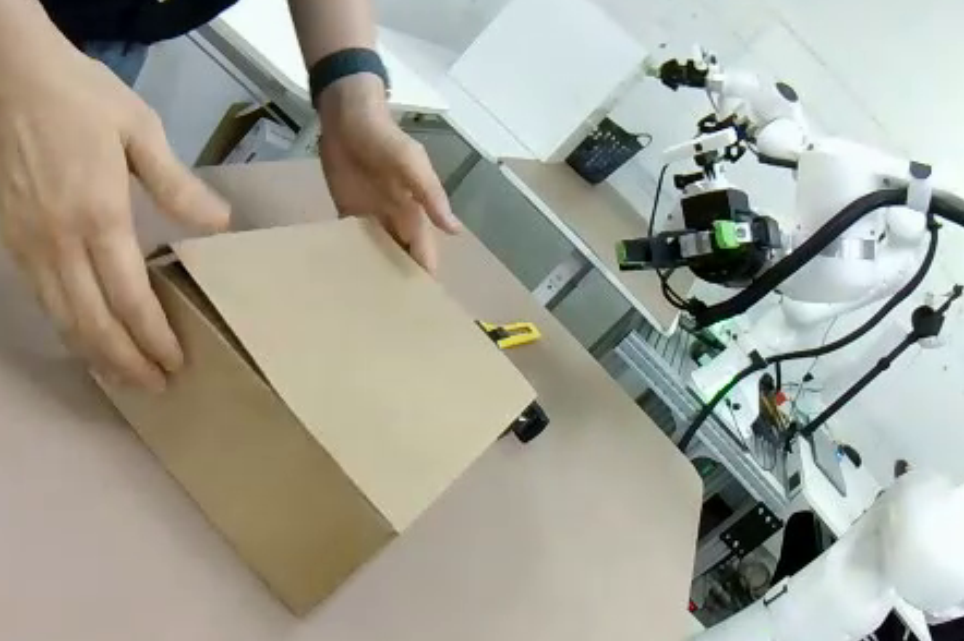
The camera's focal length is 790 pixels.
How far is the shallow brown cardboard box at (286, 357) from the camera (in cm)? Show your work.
Physical size ≈ 18.2 cm
Edges: (184, 242), (422, 512)
Size in the image = √((422 - 184)² + (512 - 242)²) = 360 px
Distance = focal length × physical size / size in the image = 790 × 18.2 / 360 = 39.9 cm
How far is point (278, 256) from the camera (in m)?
0.441
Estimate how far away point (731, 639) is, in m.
0.852
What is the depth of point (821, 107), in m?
2.751
